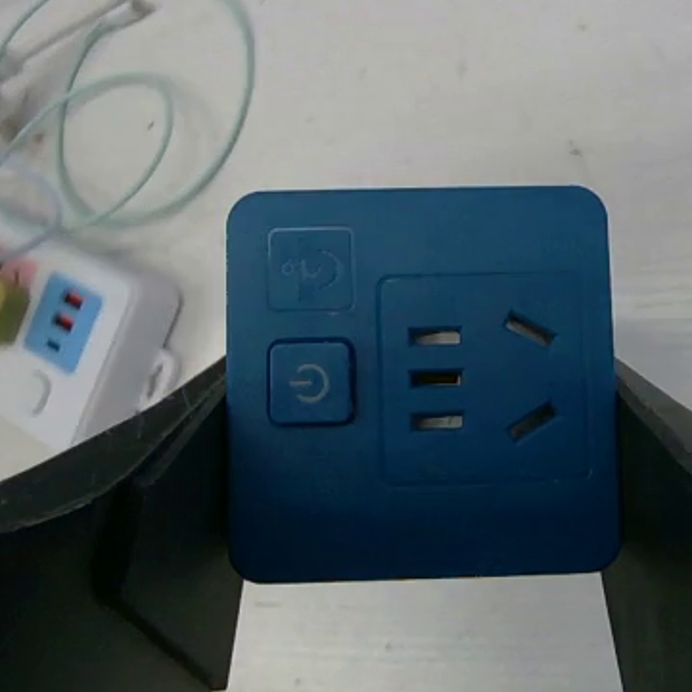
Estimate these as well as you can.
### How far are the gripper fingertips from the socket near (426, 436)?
3.9 cm

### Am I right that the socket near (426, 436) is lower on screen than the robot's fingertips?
yes

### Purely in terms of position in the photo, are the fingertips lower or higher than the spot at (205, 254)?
lower

